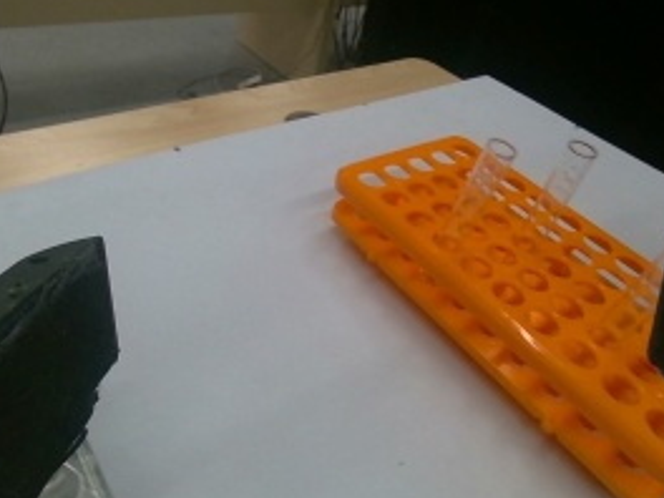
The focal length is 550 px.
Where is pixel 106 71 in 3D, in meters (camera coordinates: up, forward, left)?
(0.625, 1.904, 0.795)

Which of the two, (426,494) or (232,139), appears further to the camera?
(232,139)

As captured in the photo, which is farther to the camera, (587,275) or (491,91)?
(491,91)

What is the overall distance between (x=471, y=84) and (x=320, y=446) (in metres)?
0.481

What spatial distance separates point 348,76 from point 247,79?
1.511 meters

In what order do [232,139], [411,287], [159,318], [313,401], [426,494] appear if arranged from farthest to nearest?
[232,139] > [411,287] > [159,318] > [313,401] > [426,494]

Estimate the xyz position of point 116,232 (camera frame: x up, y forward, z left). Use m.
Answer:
(0.010, 0.340, 0.135)

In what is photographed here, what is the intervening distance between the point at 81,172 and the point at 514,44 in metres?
1.185

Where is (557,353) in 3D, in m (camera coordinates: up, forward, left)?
(-0.049, 0.260, -0.106)

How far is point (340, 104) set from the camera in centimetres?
56.9

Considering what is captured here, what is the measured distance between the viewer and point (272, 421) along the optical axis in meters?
0.261

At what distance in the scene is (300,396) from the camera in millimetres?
274

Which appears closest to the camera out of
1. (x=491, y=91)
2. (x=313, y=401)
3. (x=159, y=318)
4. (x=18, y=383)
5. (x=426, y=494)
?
(x=18, y=383)

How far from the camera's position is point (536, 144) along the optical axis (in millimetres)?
525

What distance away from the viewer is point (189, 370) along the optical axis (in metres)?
0.273

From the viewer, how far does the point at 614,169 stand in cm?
51.2

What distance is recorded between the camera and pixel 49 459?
71 millimetres

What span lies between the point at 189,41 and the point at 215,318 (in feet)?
7.130

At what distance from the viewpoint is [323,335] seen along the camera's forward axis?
30.7 cm

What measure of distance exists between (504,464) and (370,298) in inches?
4.66

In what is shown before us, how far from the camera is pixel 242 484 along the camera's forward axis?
9.29 inches

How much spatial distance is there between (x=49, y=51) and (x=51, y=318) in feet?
7.377
